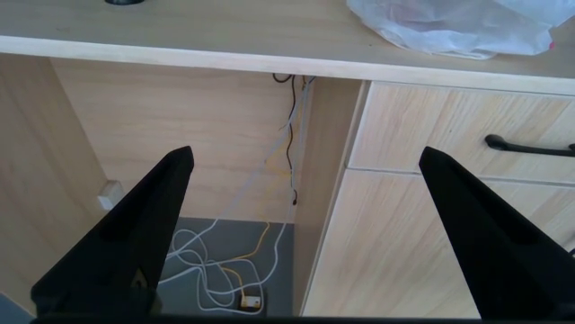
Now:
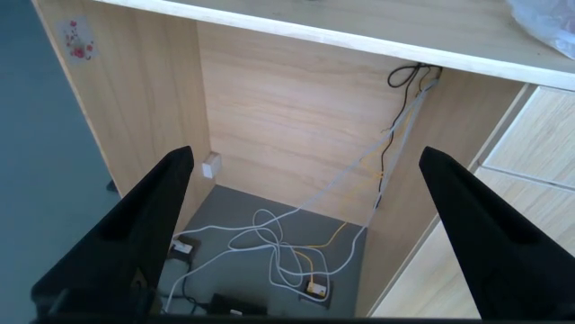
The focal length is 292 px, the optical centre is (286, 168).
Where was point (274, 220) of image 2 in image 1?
[196, 239]
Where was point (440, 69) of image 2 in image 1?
hidden
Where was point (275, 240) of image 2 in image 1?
[199, 261]
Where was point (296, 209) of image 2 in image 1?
[215, 221]
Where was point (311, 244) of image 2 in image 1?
[238, 255]
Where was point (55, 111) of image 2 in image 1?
out of view
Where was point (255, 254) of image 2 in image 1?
[179, 281]
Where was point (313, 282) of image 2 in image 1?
[245, 295]
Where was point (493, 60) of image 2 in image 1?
[317, 61]
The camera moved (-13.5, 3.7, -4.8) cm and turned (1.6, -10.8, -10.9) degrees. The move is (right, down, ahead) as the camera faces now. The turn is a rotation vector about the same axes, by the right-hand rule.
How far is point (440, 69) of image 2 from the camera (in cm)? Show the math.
Match in image 1: hidden, so can't triangulate
Estimated depth ≈ 76.3 cm
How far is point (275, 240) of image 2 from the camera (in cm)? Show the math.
Match in image 1: (199, 261)
Lens distortion: small
With the camera's turn undone = (199, 261) rotated by (-1.6, 10.8, 10.9) degrees = (240, 253)
Disparity in x = 240 − 275 = -35 px
Pixels from centre = 240 − 286 = -46 px
Depth = (focal length × move right − pixels from centre × move ahead) / disparity = (292 × (-13.5) − (-46) × (-4.8)) / (-35) = (-3942 − 220.8) / (-35) = -4162.8 / (-35) = 118.9 cm
